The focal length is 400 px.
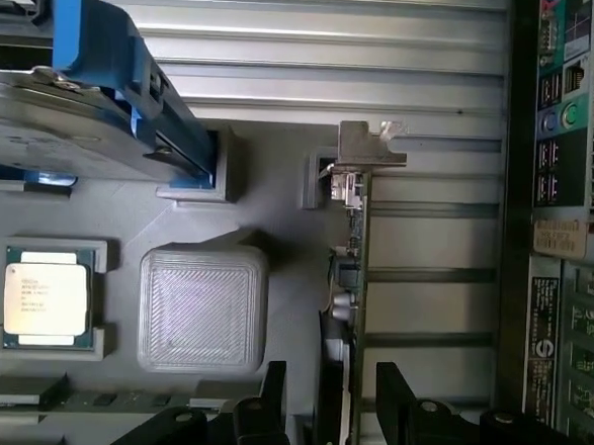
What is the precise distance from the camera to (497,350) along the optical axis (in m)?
0.225

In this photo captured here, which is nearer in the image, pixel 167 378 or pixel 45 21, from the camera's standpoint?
pixel 45 21

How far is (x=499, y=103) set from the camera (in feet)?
0.788

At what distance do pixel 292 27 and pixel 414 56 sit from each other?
0.246 feet

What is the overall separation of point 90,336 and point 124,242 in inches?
2.10

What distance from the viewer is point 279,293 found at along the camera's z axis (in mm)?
230

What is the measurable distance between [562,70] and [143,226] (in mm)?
239

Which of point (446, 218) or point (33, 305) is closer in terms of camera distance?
point (33, 305)

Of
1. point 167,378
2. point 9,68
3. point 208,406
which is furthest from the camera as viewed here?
point 167,378

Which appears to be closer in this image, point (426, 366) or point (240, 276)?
point (240, 276)

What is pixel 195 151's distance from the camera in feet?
0.531

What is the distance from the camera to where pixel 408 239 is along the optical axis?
0.785 ft

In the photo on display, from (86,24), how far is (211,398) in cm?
19.0

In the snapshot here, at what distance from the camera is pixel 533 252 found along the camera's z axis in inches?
8.62

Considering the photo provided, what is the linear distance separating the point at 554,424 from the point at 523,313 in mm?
66

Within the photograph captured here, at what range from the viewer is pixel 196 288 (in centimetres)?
8.8

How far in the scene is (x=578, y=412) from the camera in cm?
21.3

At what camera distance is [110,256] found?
221 millimetres

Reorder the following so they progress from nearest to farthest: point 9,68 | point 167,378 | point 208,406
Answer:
point 9,68, point 208,406, point 167,378

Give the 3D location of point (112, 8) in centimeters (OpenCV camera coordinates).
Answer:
(-3.4, -4.0, 7.4)

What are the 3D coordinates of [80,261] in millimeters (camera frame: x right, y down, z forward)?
(-116, 21, 214)

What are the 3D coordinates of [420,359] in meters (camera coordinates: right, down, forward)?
(0.075, 0.083, 0.240)

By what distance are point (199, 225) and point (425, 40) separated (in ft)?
0.570
